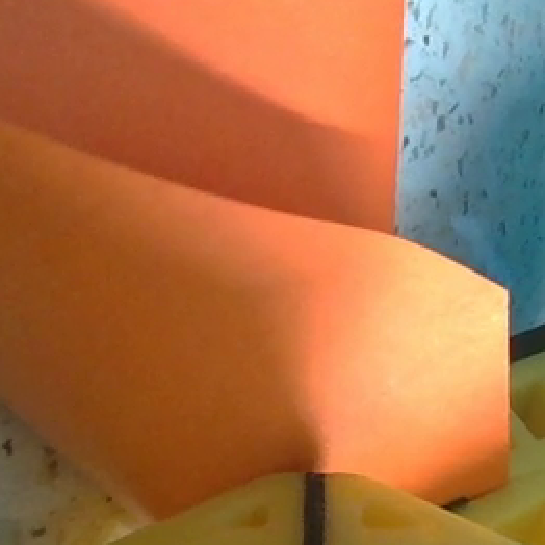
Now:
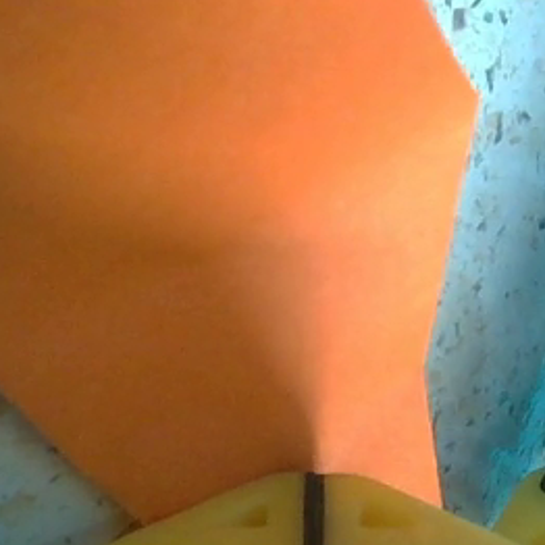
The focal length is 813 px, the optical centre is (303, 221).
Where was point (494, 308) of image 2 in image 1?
hidden
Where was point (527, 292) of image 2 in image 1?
hidden
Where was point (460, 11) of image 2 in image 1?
[442, 117]
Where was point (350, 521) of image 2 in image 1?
on the gripper
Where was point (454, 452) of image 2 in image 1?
hidden
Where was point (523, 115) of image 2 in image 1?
[482, 192]
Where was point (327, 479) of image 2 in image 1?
on the gripper
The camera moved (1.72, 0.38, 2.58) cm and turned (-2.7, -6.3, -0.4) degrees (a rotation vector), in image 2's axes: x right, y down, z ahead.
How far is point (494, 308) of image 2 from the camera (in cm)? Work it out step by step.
Match in image 1: hidden, so can't triangulate
Estimated depth: about 13.2 cm
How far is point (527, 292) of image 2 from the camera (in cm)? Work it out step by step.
Match in image 1: hidden, so can't triangulate
Estimated depth: about 14.1 cm
